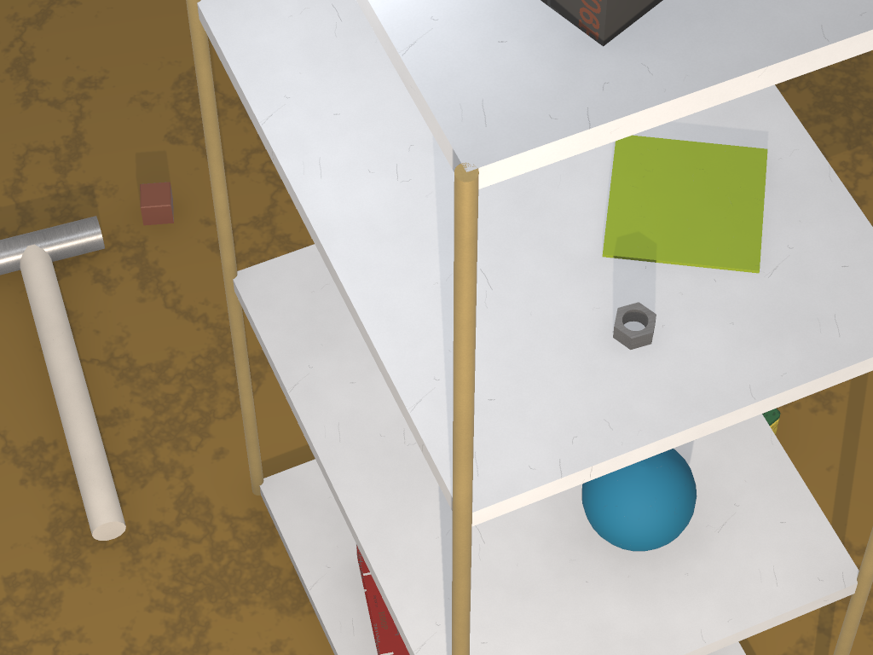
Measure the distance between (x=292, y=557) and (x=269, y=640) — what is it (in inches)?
2.45

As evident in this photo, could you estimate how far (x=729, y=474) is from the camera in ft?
4.570

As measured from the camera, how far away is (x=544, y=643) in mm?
1329

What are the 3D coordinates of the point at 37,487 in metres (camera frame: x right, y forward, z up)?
(-0.294, 1.704, -0.118)

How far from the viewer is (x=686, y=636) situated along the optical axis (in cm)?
133.2

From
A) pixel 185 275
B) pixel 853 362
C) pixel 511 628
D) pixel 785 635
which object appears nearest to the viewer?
pixel 853 362

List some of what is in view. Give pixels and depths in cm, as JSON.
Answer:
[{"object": "cube", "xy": [156, 203], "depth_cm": 182.3}, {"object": "tile", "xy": [686, 204], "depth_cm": 118.1}]

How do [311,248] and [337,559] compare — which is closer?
[311,248]

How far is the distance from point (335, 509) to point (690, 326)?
0.588 meters

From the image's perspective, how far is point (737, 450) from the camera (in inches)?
55.22

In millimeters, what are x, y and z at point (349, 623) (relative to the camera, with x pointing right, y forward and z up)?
(-61, 1626, -208)

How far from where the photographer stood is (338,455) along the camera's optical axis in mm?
1402

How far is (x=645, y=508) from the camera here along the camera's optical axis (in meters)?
1.314

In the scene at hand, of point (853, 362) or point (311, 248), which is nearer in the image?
point (853, 362)

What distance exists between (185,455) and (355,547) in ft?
0.509

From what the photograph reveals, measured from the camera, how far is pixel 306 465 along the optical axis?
1.699 meters

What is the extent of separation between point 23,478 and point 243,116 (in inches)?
14.77

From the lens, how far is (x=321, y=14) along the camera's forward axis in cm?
125.8
